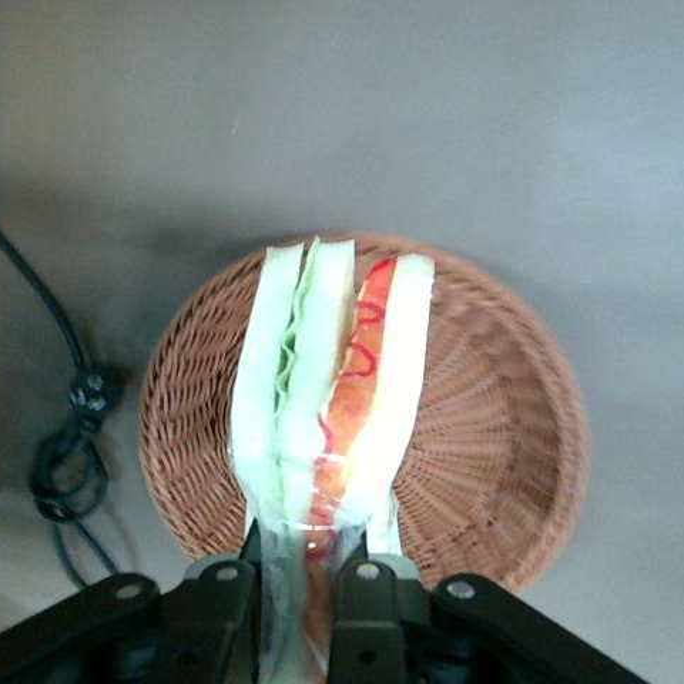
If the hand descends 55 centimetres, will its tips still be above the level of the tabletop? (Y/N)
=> N
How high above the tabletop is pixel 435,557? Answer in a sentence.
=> Measured up from the tabletop, pixel 435,557 is at 1.7 centimetres.
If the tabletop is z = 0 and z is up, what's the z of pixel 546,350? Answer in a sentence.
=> Measured up from the tabletop, pixel 546,350 is at 5.7 centimetres.
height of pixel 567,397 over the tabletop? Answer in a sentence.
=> Measured up from the tabletop, pixel 567,397 is at 5.6 centimetres.
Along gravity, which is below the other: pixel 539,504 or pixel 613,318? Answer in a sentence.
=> Of pixel 539,504 and pixel 613,318, pixel 613,318 is lower.
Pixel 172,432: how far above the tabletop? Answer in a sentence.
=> Pixel 172,432 is 4.1 centimetres above the tabletop.
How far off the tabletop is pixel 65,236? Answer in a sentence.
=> Relative to the tabletop, the height of pixel 65,236 is 0.0 centimetres.
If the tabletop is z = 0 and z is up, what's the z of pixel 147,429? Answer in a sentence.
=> Relative to the tabletop, the height of pixel 147,429 is 5.0 centimetres.
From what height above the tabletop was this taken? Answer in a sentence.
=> The camera is 37.4 centimetres above the tabletop.
